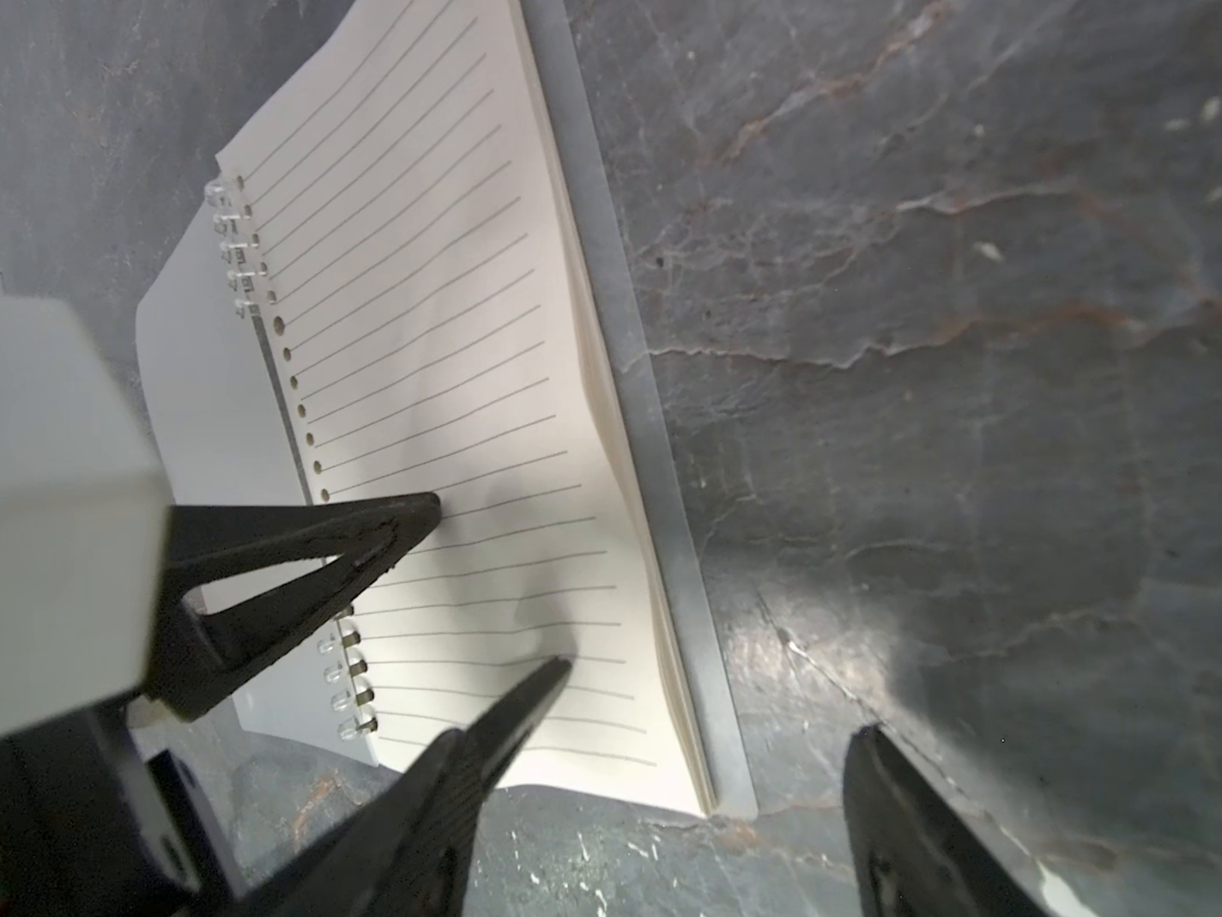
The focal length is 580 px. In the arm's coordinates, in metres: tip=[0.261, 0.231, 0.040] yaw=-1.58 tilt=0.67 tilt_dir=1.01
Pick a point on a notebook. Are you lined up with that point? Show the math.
Notebook: pixel (680, 556)
Spot straight below the gripper: (751, 666)
Offset right in the image ≈ -0.018 m
Offset up in the image ≈ 0.019 m
Image right, in the arm's axes = (cos(yaw), sin(yaw)) = (cos(-1.58), sin(-1.58)) = (-0.009, -1.000)
Image up, in the arm's axes = (-sin(yaw), cos(yaw)) = (1.000, -0.009)
Move = offset right × image right + offset up × image up = -0.018 × (-0.009, -1.000) + 0.019 × (1.000, -0.009) = (0.019, 0.018) m
Target = tip + move = (0.261, 0.231) + (0.019, 0.018) = (0.280, 0.249) m
Distance to move = √(0.019² + 0.018²) = 0.026 m
Lined up (within 0.02 m)? 0.026 ≥ 0.02, so no
